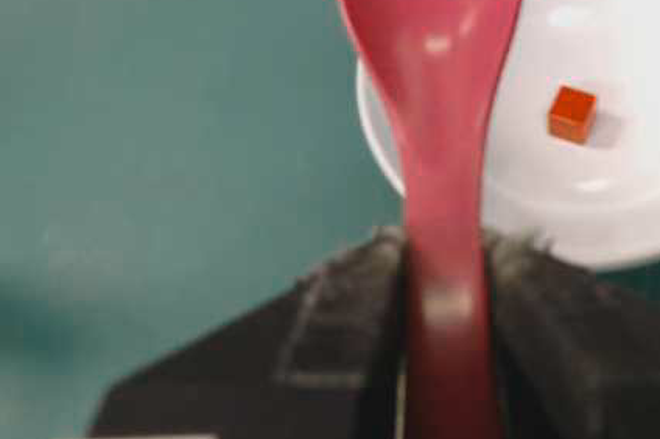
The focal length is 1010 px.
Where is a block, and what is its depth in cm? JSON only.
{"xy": [572, 114], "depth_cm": 34.4}
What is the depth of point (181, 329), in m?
0.372
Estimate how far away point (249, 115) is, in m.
0.408
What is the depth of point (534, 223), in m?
0.332
